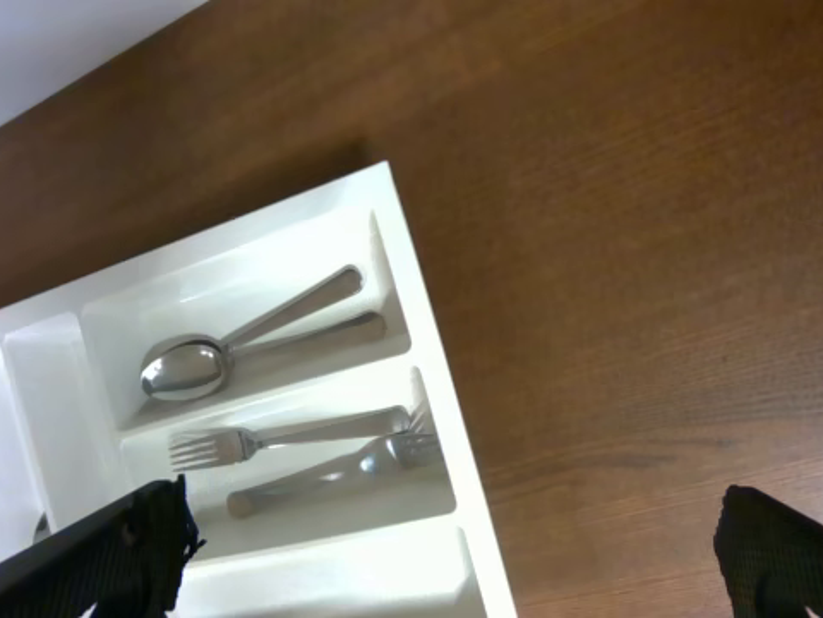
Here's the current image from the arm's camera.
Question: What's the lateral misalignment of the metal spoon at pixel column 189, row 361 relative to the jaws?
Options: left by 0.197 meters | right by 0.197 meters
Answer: left by 0.197 meters

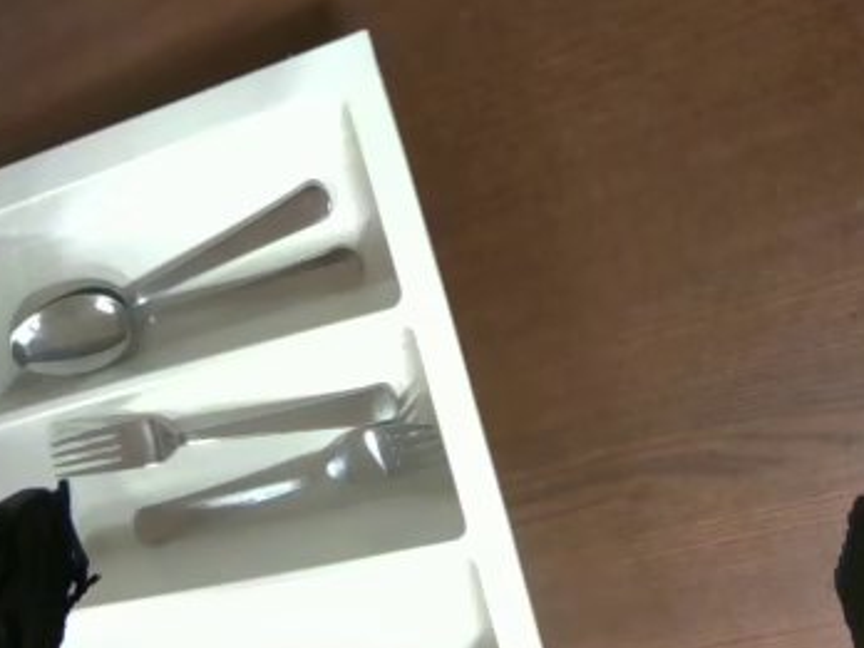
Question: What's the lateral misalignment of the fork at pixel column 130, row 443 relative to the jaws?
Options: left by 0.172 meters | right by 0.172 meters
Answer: left by 0.172 meters

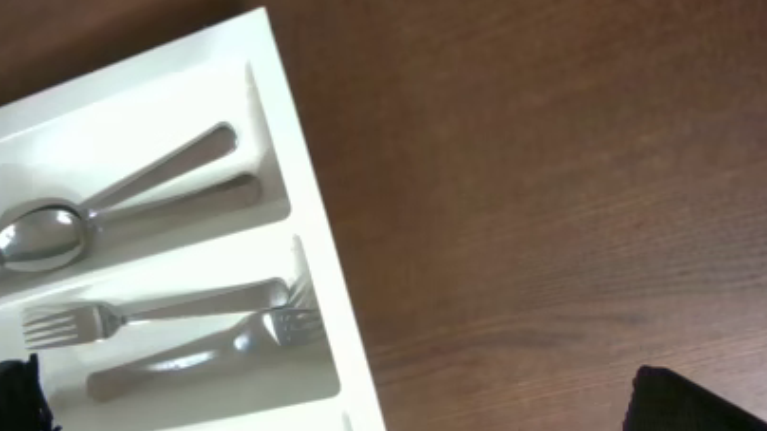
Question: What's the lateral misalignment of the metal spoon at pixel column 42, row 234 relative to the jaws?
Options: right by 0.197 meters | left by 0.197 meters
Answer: left by 0.197 meters

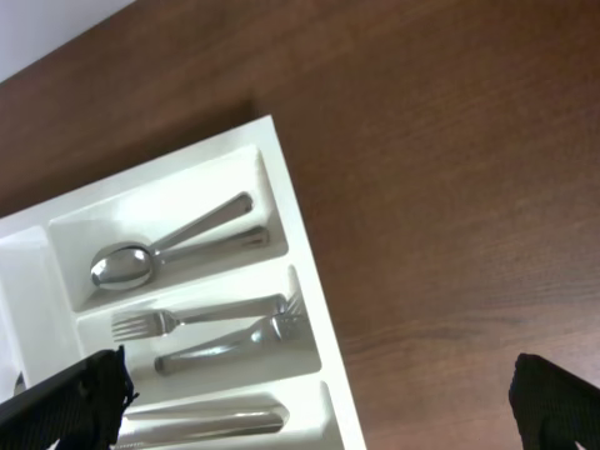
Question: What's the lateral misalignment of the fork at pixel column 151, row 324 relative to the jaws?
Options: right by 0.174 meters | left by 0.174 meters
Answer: left by 0.174 meters

